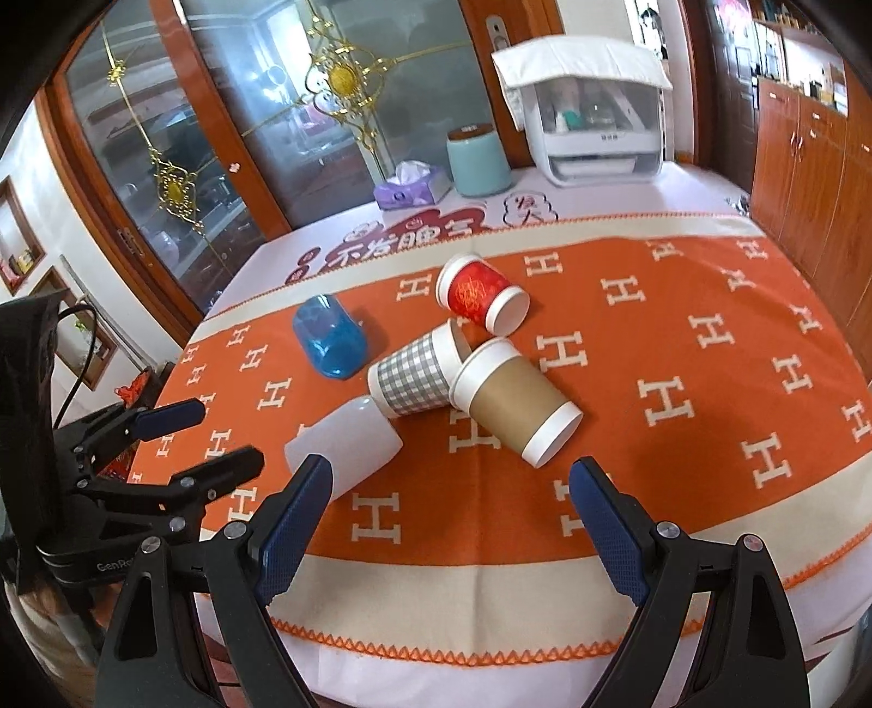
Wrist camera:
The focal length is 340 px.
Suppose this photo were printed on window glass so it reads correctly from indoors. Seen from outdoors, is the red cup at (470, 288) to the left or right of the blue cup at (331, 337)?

Left

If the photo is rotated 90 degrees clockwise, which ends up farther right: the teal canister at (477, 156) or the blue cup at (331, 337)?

The teal canister

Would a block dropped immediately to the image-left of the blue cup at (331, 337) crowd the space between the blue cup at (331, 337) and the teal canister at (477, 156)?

No

